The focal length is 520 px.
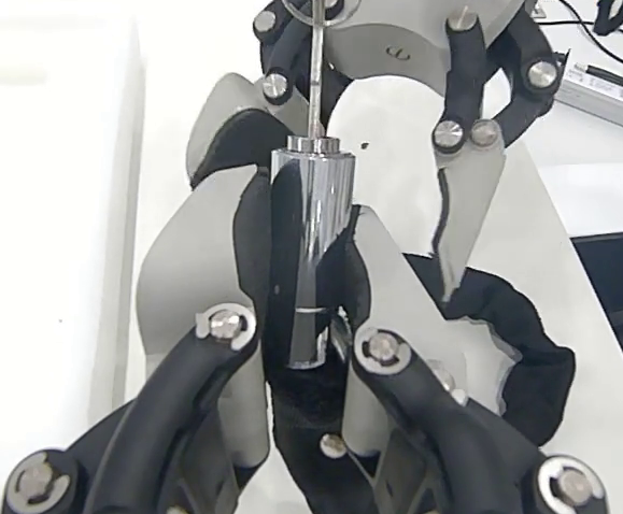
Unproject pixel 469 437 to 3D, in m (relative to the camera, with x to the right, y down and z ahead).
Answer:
(0.021, 0.024, 0.071)

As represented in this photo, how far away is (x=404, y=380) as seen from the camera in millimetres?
78

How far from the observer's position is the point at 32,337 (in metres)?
0.215

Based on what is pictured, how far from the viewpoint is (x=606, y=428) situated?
273 mm

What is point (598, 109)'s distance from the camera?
4.130ft

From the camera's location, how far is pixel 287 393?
11.7cm

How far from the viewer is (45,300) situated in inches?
8.82

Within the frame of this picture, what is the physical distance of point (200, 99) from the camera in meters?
0.355

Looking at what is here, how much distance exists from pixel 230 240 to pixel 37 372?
0.162 metres

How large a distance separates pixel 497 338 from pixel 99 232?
0.215 meters

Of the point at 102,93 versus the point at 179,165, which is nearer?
the point at 102,93

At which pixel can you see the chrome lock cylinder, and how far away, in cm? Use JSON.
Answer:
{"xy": [308, 243], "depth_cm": 10.6}

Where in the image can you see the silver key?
[316,50]

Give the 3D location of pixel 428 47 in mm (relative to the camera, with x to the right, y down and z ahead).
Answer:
(36, -64, 153)

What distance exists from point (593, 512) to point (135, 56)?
1.126 feet

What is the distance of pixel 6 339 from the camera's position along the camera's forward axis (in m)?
0.214

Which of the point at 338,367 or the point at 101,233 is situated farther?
the point at 101,233

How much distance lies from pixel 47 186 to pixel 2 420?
0.384 feet

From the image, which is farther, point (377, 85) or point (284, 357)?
point (377, 85)
